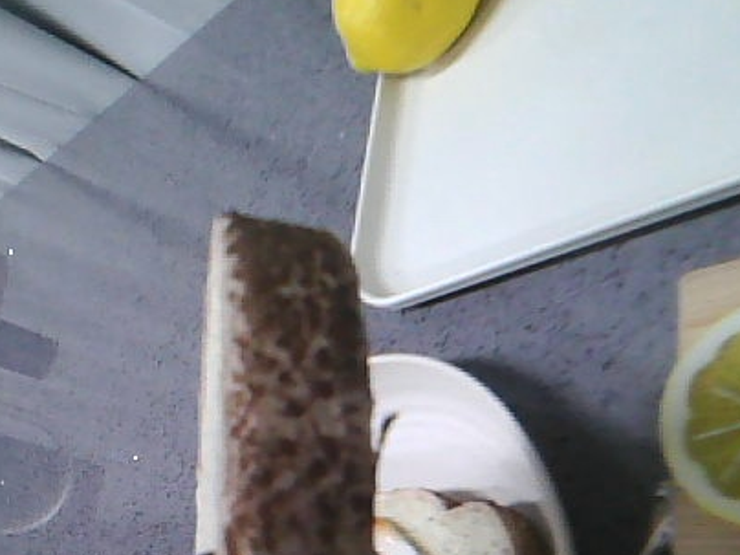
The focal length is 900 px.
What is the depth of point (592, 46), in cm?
33.4
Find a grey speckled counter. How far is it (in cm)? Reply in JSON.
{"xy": [118, 279], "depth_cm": 62.6}
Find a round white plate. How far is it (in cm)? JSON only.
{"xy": [502, 455], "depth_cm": 27.2}
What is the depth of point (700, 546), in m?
0.214
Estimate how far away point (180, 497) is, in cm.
44.6
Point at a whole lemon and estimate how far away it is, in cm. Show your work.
Position in the image: (407, 0)
Edge pixels: (332, 13), (475, 13)
Apparent span = 475 - 332 = 143 px
Real span ≈ 6.1 cm
Depth = focal length * real span / apparent span = 900 * 6.1 / 143 = 38.4 cm
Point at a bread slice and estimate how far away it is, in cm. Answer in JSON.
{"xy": [284, 444], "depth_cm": 9.3}
